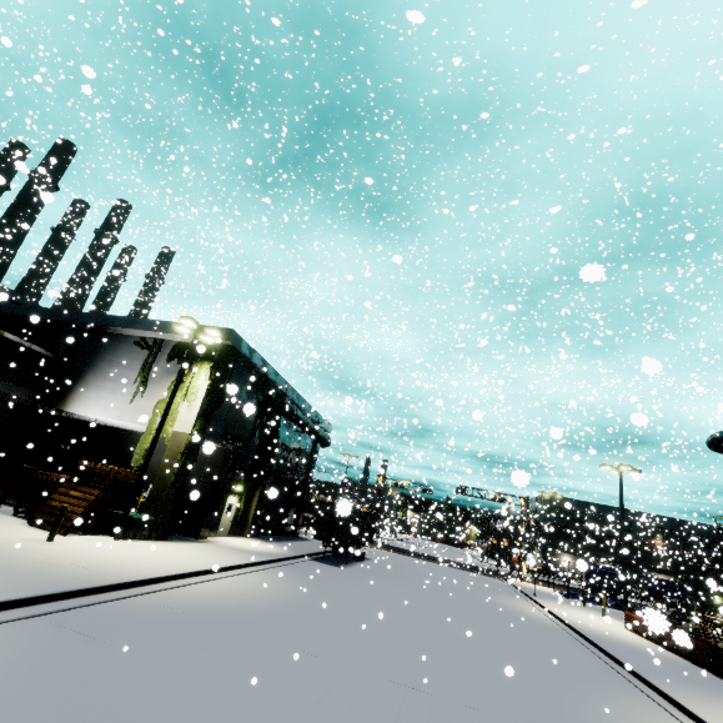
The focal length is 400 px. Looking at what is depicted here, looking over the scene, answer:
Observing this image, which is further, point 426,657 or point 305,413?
point 305,413

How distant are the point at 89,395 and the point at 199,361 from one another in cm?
707

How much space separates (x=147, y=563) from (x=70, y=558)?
95.2 inches

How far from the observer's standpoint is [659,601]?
3315cm

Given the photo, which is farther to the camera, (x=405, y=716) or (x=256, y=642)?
(x=256, y=642)

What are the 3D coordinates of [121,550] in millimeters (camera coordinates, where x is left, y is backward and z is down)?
(8980, -14959, 7059)

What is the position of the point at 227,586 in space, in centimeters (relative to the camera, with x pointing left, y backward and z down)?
(481, -1445, 806)

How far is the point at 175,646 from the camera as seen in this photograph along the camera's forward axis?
8.46 m

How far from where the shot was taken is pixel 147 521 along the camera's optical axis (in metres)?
17.9

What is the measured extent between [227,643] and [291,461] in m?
26.0

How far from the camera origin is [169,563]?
1452 centimetres

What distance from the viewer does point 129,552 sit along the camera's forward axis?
14.8m

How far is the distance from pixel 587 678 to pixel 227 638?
1170cm

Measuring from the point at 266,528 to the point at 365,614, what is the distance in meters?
19.1

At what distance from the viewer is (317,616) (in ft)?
43.6

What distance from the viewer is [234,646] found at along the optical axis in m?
9.18

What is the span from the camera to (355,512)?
27959 millimetres

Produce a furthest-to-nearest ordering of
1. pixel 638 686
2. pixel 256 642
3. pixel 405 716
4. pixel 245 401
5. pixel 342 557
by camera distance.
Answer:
pixel 342 557
pixel 245 401
pixel 638 686
pixel 256 642
pixel 405 716

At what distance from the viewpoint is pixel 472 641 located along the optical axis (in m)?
14.8

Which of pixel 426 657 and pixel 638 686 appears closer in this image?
pixel 426 657

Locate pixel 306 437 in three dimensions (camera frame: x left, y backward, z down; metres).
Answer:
(5.22, -37.43, 7.17)

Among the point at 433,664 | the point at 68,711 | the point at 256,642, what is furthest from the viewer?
the point at 433,664

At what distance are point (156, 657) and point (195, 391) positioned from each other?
1417 cm
